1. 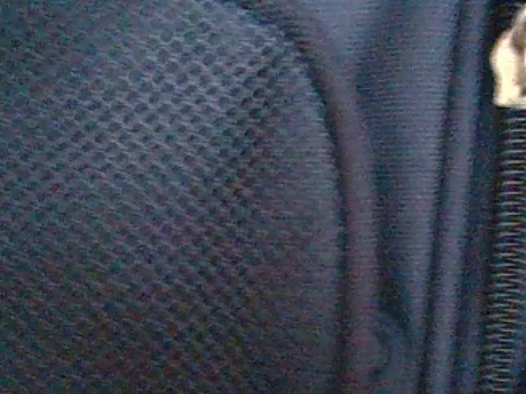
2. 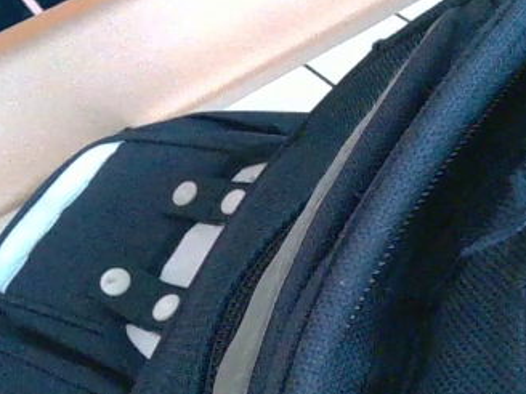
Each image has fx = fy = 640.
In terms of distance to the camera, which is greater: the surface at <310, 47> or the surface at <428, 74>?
The surface at <310, 47>.
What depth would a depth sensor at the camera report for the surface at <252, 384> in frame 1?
8.9 cm.
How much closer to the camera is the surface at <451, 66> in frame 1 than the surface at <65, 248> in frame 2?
25.0 cm.
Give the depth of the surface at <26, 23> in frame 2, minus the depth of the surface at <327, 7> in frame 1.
32.2 cm.
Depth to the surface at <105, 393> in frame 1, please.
8.6 cm.
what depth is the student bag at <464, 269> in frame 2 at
9.1 cm.
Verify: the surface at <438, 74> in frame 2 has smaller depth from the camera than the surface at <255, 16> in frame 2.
Yes.
